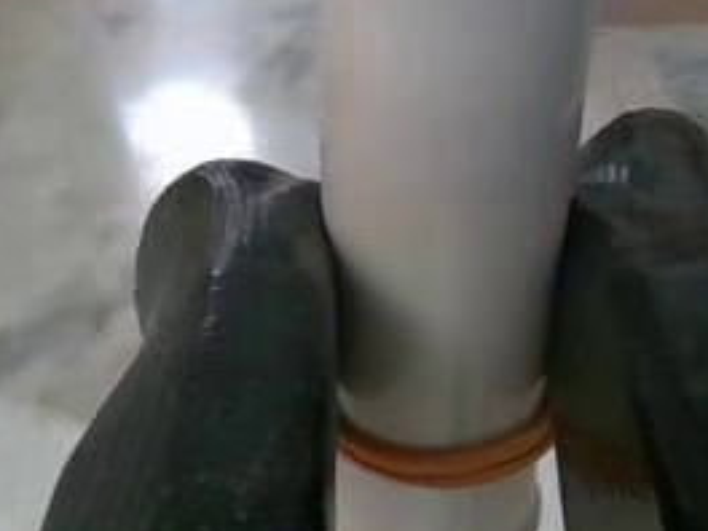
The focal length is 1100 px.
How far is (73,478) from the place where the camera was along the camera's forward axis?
73 millimetres

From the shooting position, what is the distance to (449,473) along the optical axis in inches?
3.88

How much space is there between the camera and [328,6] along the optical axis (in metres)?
0.08

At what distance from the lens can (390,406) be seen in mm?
94

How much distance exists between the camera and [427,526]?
10.5 cm

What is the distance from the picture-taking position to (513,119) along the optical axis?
77 mm

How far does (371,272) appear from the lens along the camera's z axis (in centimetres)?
8.7

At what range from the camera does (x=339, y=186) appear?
0.09m

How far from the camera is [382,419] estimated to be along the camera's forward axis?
0.10 metres
